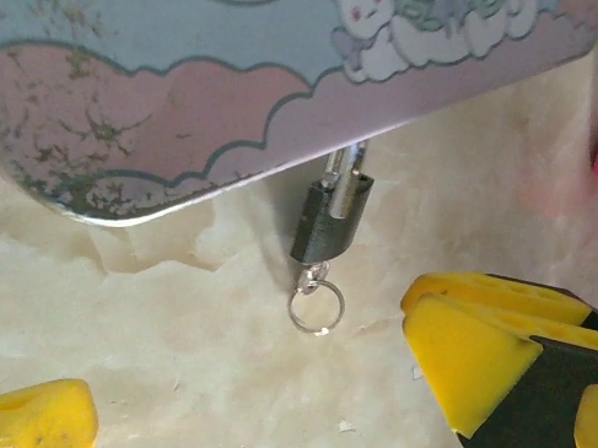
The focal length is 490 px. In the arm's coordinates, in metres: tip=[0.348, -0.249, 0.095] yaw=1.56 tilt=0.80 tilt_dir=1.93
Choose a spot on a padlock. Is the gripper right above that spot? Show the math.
Padlock: pixel (330, 217)
Spot straight below the gripper: (159, 305)
Error right in the picture ≈ 0.050 m
Error up in the picture ≈ 0.025 m
Picture right, in the arm's axes = (cos(yaw), sin(yaw)) = (cos(1.56), sin(1.56)) = (0.011, 1.000)
Picture up, in the arm's axes = (-sin(yaw), cos(yaw)) = (-1.000, 0.011)
Move = error right * picture right + error up * picture up = 0.050 * (0.011, 1.000) + 0.025 * (-1.000, 0.011) = (-0.024, 0.050) m
Target = tip + move = (0.348, -0.249) + (-0.024, 0.050) = (0.324, -0.199) m
Length of the move = sqrt((-0.024)^2 + 0.050^2) = 0.055 m
Lined up (within 0.02 m)? 0.055 >= 0.02, so no
